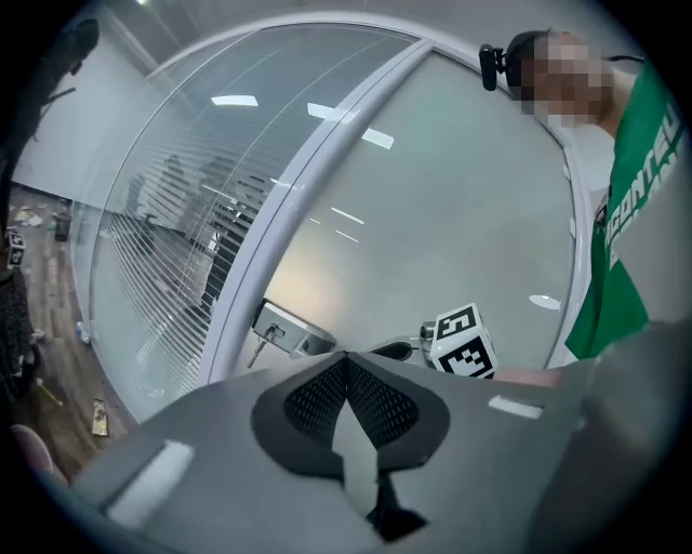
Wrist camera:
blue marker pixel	blue marker not visible
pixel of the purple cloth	purple cloth not visible
